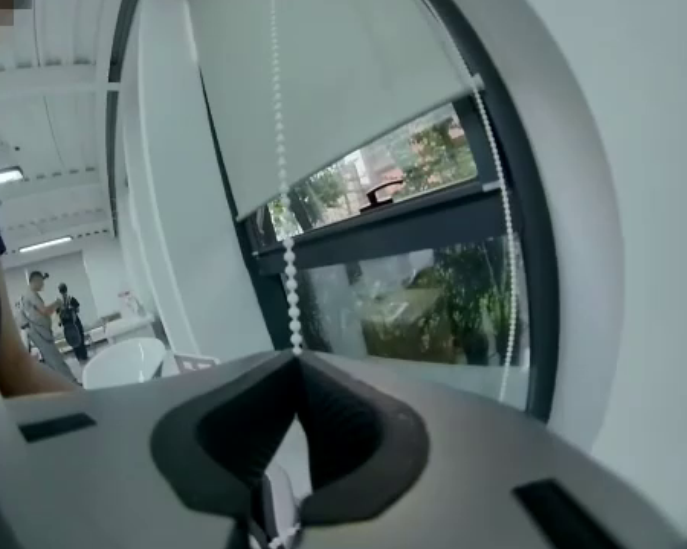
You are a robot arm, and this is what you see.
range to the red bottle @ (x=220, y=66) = not in this picture
Euclidean the blind @ (x=330, y=75)–the point at (x=400, y=220) = 0.32m
